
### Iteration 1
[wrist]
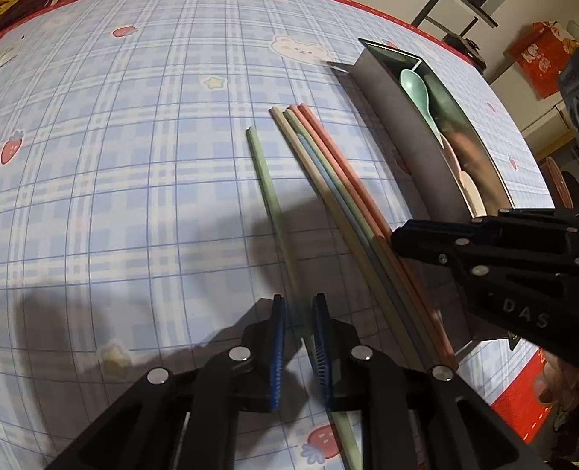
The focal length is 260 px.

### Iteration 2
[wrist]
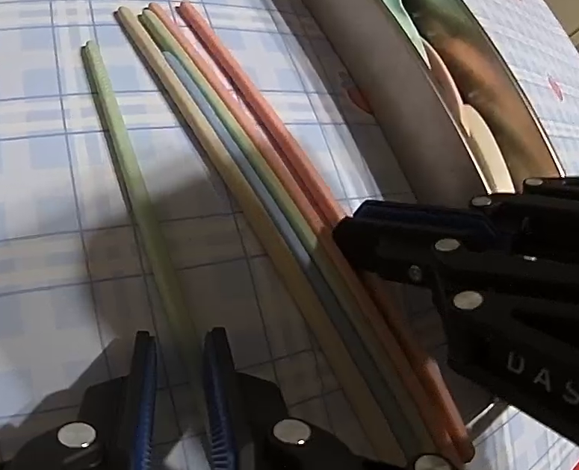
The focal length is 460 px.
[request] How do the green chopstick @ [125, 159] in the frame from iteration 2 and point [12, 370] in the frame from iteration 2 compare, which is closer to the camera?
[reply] point [12, 370] in the frame from iteration 2
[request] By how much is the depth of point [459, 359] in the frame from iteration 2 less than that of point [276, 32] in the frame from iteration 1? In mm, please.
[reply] 118 mm
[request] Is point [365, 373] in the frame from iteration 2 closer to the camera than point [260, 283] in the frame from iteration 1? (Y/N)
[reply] N
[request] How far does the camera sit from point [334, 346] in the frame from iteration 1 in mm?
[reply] 84 mm
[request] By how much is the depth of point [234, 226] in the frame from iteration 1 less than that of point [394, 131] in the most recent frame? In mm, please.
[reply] 68 mm
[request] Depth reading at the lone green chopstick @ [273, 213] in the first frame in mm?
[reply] 146 mm
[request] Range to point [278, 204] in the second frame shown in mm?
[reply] 164 mm
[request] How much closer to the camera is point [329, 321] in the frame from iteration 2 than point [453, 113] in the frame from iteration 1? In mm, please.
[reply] 52 mm
